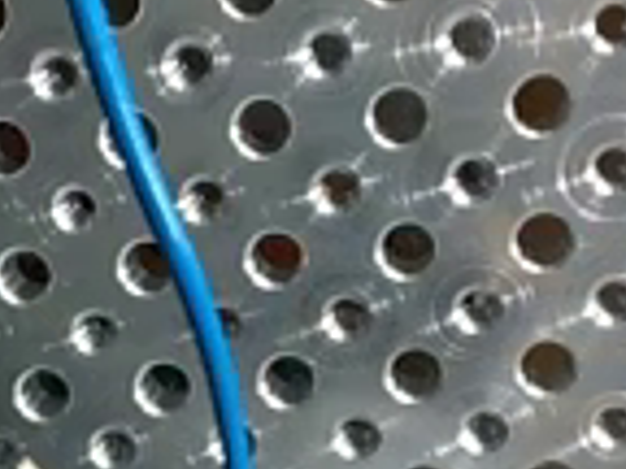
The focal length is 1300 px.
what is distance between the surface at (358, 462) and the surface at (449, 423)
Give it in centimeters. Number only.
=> 1.6
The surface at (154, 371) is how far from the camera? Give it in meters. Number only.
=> 0.212
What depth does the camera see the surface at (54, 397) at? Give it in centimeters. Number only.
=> 21.3
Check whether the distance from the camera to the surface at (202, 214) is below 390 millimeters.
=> Yes.
